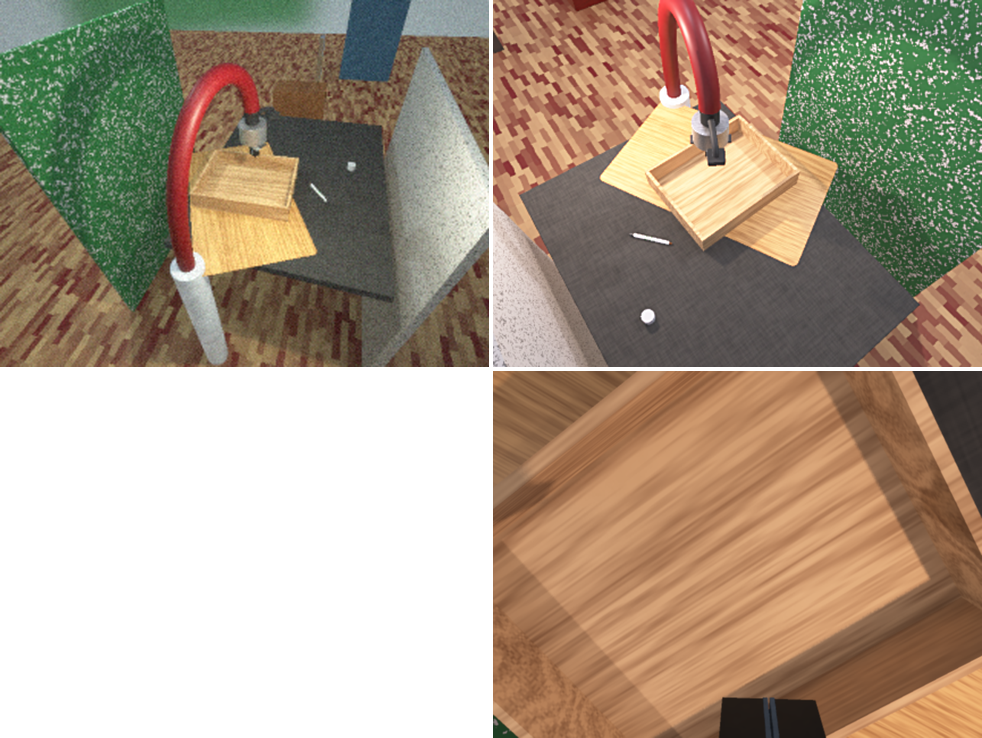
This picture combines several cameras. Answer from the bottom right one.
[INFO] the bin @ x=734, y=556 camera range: 246 millimeters.
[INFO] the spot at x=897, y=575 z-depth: 251 millimeters.
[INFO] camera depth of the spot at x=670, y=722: 290 millimeters.
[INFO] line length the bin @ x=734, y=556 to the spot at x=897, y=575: 123 millimeters.
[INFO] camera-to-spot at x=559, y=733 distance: 242 millimeters.
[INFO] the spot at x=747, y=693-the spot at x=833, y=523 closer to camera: The spot at x=833, y=523.
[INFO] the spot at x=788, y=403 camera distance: 216 millimeters.
